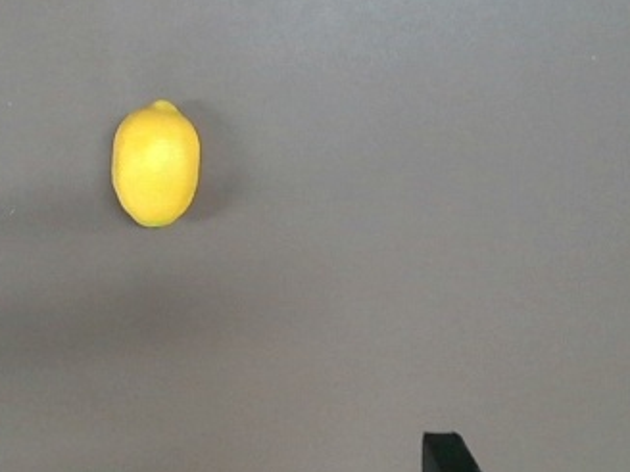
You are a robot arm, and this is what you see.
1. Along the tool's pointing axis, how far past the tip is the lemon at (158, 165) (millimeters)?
That'd be 355 mm.
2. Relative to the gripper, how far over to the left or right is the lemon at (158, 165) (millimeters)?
About 51 mm left, I think.
